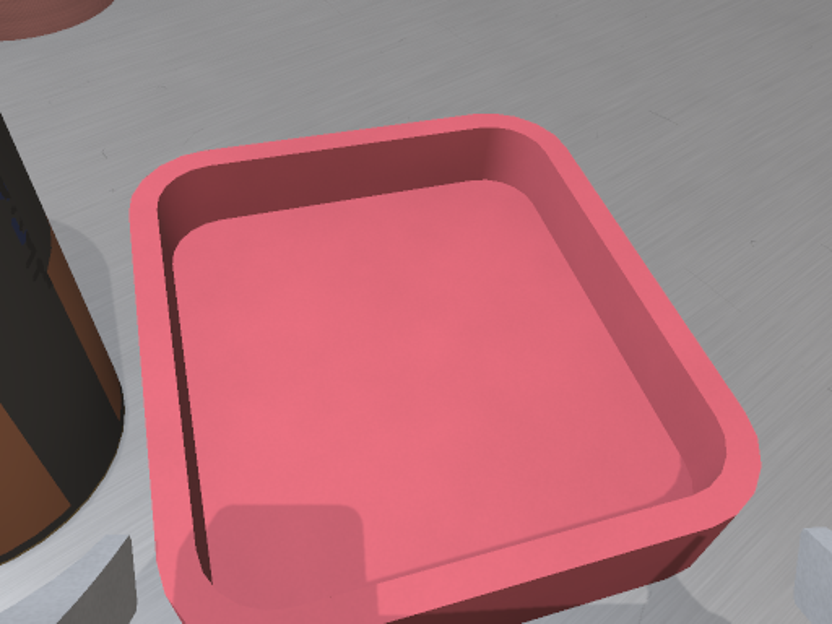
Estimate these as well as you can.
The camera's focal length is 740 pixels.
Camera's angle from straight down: 40°
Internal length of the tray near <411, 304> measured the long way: 132 mm
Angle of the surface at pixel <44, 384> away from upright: 0°
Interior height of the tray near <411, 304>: 22 mm
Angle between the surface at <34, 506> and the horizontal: 90°
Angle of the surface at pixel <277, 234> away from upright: 90°
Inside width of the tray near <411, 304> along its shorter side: 117 mm
